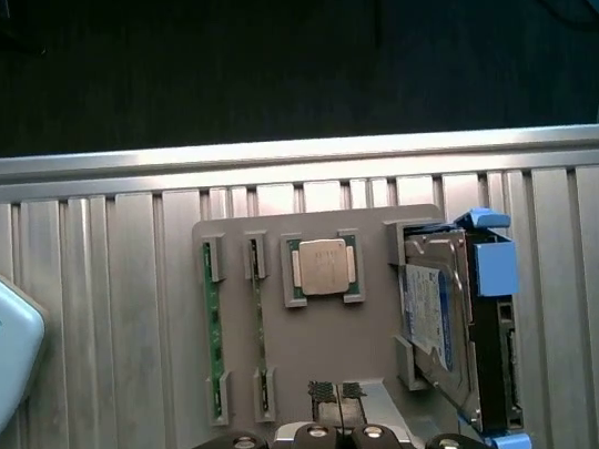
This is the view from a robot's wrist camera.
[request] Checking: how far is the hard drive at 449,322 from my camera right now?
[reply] about 242 millimeters
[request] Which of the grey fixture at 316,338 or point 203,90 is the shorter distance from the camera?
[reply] the grey fixture at 316,338
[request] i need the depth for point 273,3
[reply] about 1258 millimeters
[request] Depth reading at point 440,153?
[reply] about 377 millimeters
